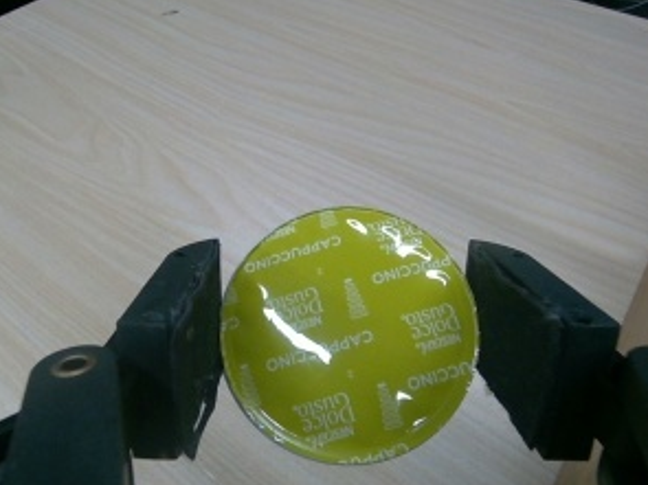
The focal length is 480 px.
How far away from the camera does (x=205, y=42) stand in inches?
14.24

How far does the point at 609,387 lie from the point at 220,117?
0.279 metres

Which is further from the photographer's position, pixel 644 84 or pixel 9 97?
pixel 644 84

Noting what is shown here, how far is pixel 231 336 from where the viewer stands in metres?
0.083

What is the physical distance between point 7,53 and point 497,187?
1.192 feet

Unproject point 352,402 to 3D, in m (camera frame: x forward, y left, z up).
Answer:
(0.077, -0.005, -0.026)

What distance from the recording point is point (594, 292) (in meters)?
0.233

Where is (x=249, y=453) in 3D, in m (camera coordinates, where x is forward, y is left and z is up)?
(0.182, 0.029, -0.081)

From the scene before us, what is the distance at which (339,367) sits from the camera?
0.079 metres

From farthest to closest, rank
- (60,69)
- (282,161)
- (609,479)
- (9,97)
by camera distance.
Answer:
(60,69) → (9,97) → (282,161) → (609,479)

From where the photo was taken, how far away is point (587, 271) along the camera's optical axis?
24.1 centimetres

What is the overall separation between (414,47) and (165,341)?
1.149ft

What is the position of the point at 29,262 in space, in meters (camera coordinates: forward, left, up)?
(0.233, 0.149, -0.010)

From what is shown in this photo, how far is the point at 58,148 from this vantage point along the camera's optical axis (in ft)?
0.938

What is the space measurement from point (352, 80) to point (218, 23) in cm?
13.1

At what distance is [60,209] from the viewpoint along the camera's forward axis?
256mm

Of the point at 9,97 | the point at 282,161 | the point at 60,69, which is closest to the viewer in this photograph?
the point at 282,161

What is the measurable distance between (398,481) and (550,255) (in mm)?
137

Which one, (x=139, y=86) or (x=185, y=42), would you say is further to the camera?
(x=185, y=42)

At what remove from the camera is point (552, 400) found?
0.072 metres

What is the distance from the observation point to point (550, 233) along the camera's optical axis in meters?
0.255

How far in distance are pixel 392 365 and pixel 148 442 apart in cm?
4.0

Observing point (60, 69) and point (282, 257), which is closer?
point (282, 257)
